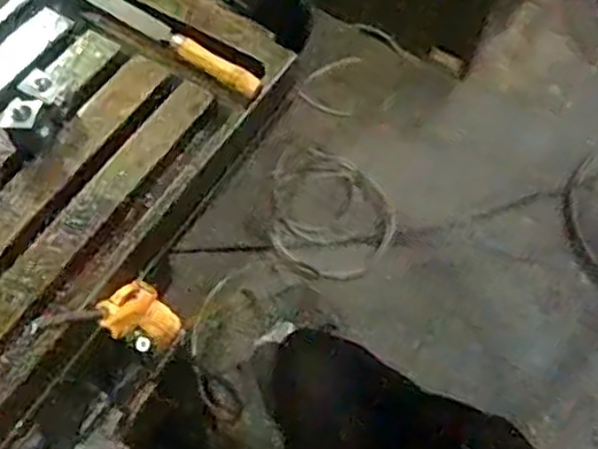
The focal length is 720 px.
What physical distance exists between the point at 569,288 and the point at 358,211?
18.85 inches

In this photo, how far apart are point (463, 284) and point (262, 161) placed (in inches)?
19.90

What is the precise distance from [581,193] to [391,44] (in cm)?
57.9

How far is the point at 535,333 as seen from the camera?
1.51 m

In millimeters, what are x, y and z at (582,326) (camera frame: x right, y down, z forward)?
(583, 215, 1541)

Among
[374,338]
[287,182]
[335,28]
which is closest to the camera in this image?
[374,338]

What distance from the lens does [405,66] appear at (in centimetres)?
182.5

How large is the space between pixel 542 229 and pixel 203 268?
2.494 ft

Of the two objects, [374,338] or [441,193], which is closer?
[374,338]

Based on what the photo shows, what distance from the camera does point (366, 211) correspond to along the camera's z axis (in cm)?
160.0

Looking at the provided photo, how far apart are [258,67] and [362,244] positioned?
0.98 meters

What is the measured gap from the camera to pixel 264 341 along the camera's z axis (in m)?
1.15

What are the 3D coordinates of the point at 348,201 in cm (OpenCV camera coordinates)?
(10.5, -4.8, 160.4)

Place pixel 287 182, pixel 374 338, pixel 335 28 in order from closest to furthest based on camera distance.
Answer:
pixel 374 338
pixel 287 182
pixel 335 28

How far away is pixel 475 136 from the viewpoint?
70.07 inches

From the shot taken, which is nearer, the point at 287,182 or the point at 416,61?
the point at 287,182

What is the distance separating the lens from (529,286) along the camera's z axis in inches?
62.51

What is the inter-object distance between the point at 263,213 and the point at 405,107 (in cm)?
46.0

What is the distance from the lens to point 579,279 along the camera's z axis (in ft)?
5.29

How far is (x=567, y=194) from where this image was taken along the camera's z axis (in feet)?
5.55

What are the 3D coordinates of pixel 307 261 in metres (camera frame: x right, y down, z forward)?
(0.014, 0.079, 1.521)

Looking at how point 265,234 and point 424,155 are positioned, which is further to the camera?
point 424,155

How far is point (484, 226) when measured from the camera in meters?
1.65
